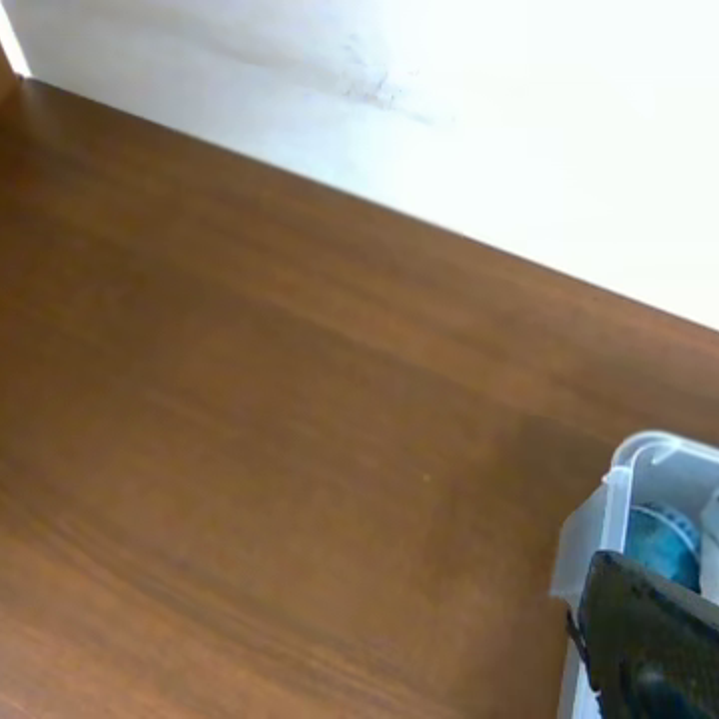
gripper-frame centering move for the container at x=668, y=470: 24.1 centimetres right and 16.2 centimetres down
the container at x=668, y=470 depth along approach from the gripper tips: 25.7 centimetres
